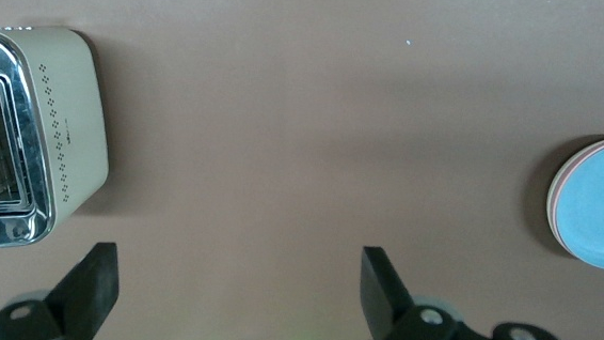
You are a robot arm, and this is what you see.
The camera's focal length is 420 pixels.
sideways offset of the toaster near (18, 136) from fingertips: 26.2 cm left
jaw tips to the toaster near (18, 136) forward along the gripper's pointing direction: 28.9 cm
